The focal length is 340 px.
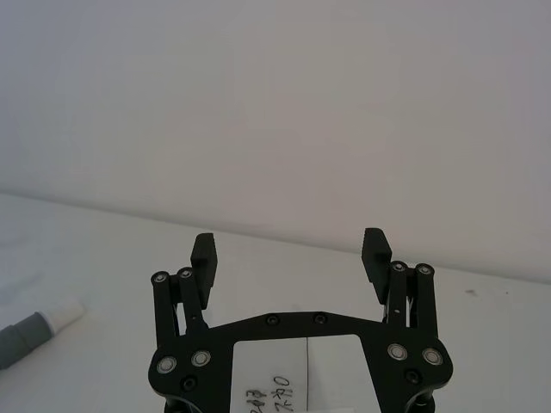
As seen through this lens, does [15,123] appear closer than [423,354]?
No

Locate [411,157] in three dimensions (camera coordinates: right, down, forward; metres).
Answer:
(0.164, -0.061, 0.413)

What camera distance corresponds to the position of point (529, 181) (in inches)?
15.87

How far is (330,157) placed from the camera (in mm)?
431

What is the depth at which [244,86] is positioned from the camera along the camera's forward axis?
40.0 centimetres

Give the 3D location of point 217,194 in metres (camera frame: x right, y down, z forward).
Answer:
(-0.086, -0.018, 0.488)

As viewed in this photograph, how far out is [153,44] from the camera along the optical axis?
15.80 inches

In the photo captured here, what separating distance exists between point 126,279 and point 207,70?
0.263 m

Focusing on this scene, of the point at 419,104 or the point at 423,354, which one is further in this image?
the point at 419,104

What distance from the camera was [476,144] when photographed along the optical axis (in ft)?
1.276

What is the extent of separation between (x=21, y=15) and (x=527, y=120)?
1.984ft

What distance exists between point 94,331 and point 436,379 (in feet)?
1.079

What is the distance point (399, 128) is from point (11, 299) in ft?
1.554

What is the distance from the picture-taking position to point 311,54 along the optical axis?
36.9cm

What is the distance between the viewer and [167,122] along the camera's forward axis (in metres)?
0.445

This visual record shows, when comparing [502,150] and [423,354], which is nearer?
[423,354]

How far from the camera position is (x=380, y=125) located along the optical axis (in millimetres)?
398

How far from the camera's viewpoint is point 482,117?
14.62 inches

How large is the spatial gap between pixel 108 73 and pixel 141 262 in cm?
24.6

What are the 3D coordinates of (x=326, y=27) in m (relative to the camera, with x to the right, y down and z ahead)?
(0.052, -0.188, 0.354)

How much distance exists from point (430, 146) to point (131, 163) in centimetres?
40.6
